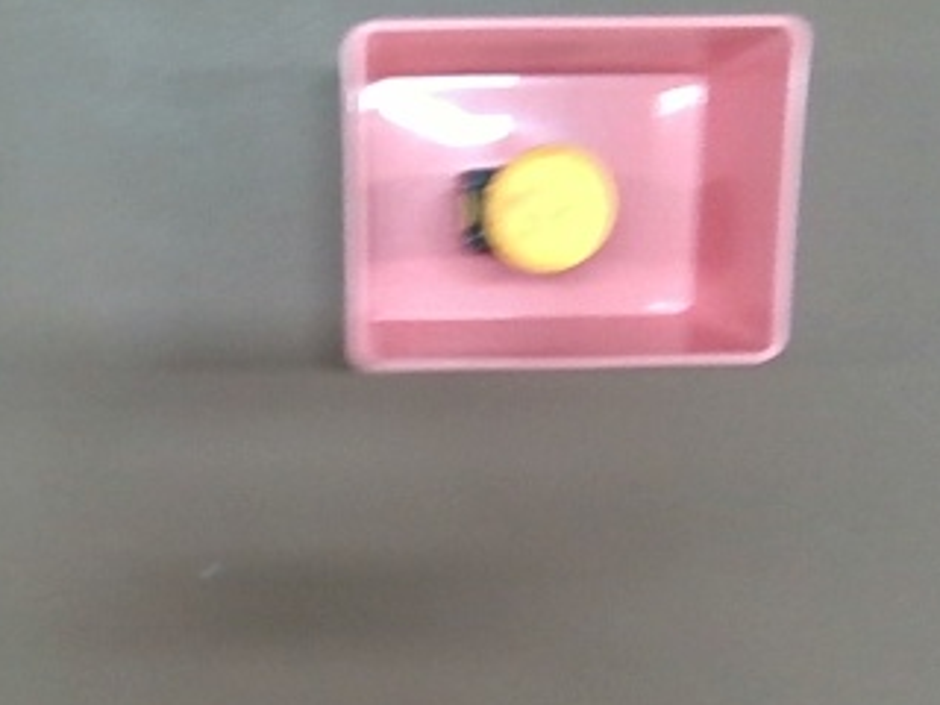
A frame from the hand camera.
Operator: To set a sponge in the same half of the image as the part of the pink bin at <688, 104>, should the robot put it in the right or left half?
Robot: right
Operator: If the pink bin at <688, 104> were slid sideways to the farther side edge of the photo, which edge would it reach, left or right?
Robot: left
